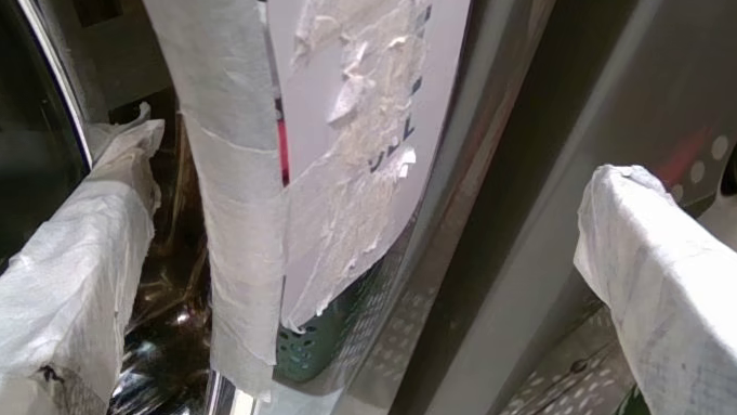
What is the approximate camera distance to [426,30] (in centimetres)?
13.0

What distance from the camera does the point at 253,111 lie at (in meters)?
0.10

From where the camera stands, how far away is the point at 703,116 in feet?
1.02

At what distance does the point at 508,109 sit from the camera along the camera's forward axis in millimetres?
253

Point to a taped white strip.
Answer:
(229, 172)

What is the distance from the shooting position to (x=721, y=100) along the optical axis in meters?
0.31
